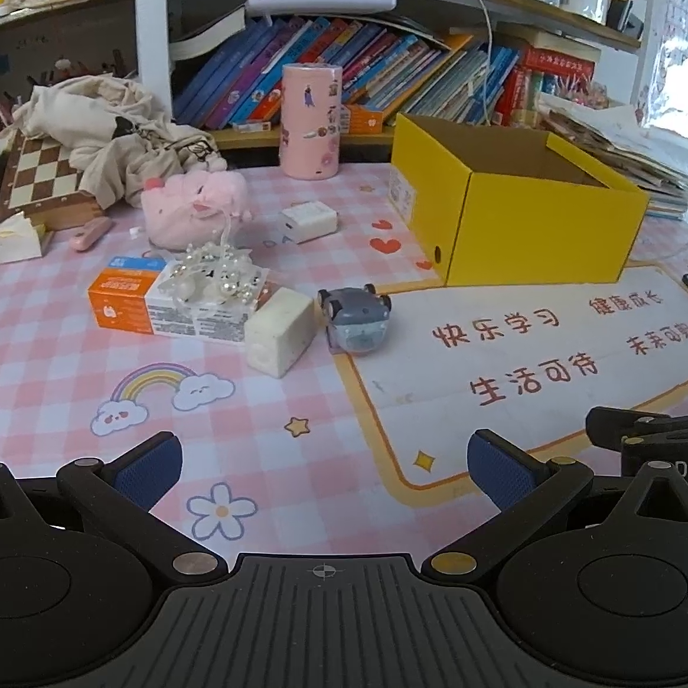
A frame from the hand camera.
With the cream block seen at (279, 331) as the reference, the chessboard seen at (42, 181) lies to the left in the picture.
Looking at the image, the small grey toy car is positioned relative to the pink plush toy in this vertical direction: down.
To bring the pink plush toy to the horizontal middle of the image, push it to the right.
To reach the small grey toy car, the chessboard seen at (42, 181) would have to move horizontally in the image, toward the right.
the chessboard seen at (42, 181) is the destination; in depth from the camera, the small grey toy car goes farther
